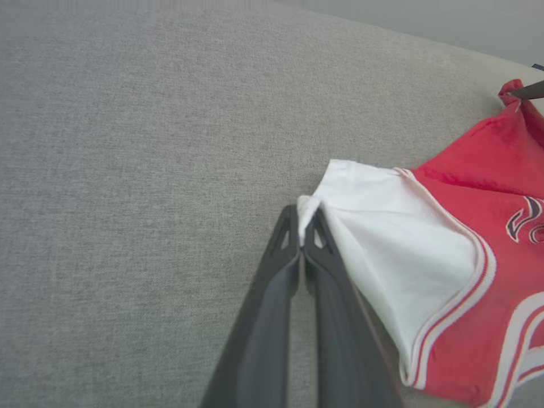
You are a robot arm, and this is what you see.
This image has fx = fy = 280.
How far does the spot at pixel (140,31) lie from the point of view of this shot? (in millimeters) Number only. 242
Where along the depth axis is the spot at pixel (224,44), counting from the camera? (in millimeters) Number only. 254
From the camera, how far is the spot at pixel (538,170)? (in millimeters) Number only. 267
